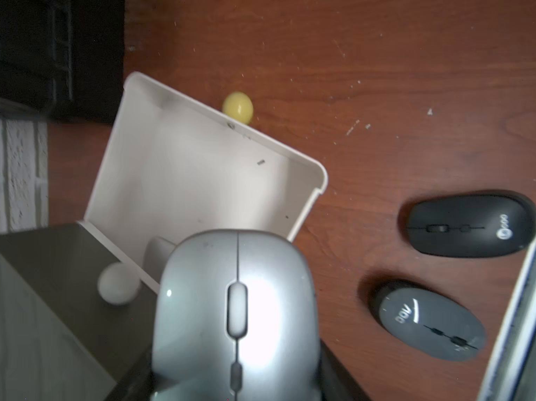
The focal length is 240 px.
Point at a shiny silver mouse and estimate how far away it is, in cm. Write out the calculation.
Location: (237, 342)
Endpoints: (155, 323), (317, 324)
Span in pixels = sqrt((317 - 155)**2 + (324 - 323)**2) = 162 px
Actual span ~ 5.5 cm
Distance from the camera = focal length * actual span / span in pixels = 240 * 5.5 / 162 = 8.1 cm
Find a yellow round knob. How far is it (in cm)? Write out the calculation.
Location: (237, 105)
Endpoints: (225, 99), (252, 113)
Span in pixels = sqrt((252 - 225)**2 + (113 - 99)**2) = 30 px
Actual span ~ 3.3 cm
Distance from the camera = focal length * actual span / span in pixels = 240 * 3.3 / 30 = 26.4 cm
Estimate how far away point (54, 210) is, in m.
0.493
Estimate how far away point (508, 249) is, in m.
0.216
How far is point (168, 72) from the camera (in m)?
0.351
